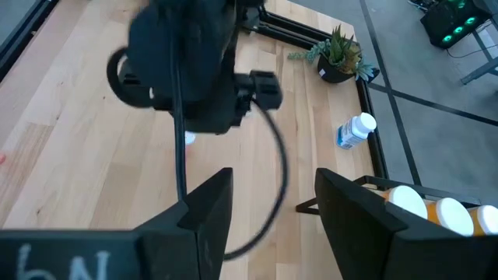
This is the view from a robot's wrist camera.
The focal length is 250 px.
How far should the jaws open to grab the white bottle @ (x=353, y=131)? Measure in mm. 49
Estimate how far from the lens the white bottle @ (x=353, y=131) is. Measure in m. 0.524
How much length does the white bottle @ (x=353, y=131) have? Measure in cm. 9.1
